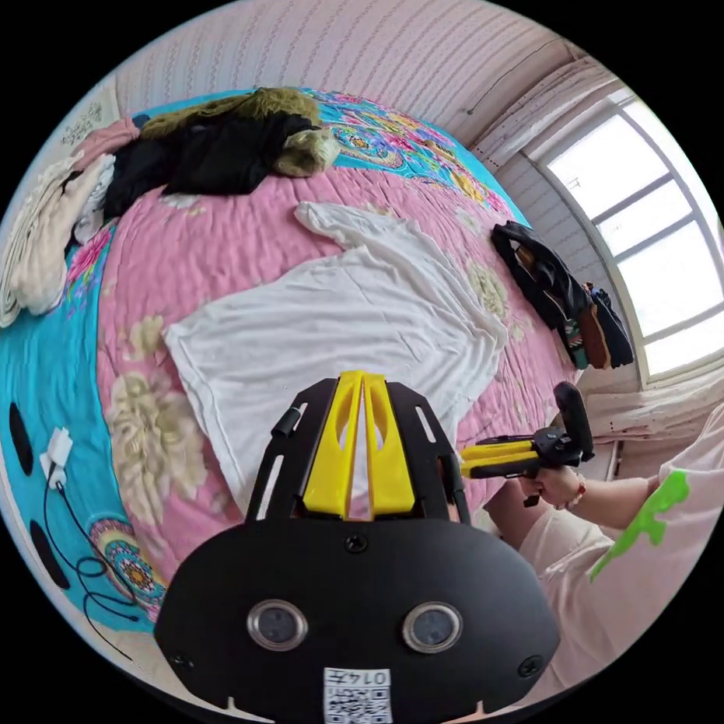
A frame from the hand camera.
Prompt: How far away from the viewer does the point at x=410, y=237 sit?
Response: 0.44 metres.

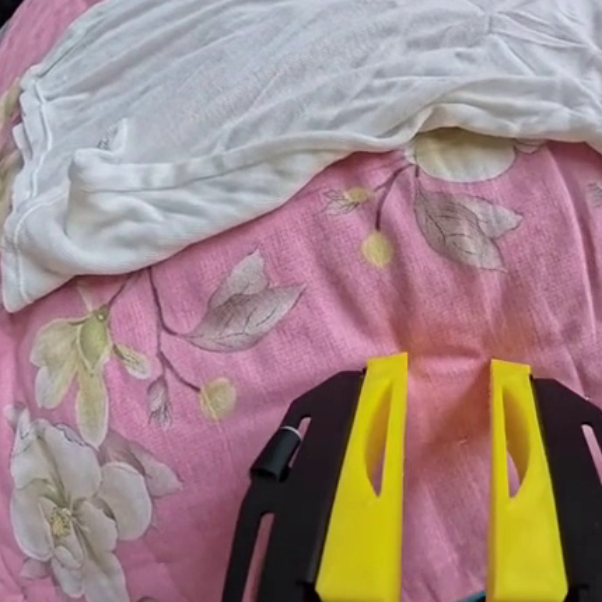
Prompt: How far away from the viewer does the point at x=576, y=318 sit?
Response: 0.14 metres.

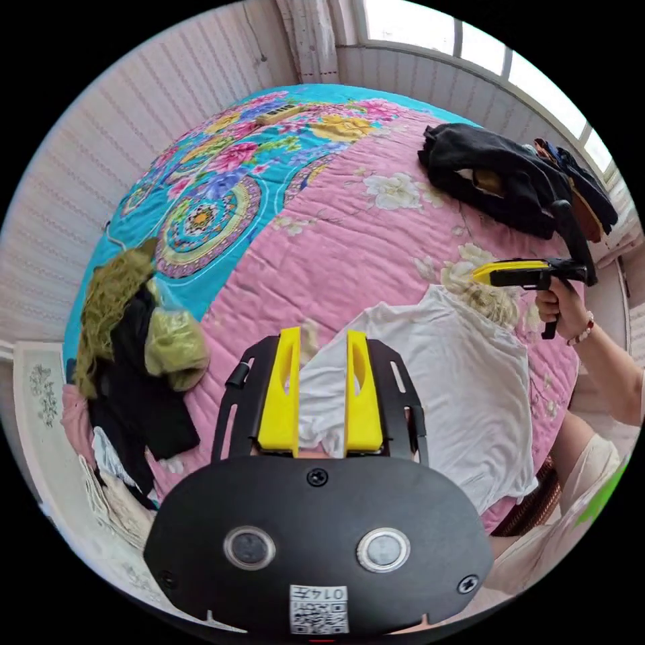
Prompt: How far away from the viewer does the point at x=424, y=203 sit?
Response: 0.30 metres.

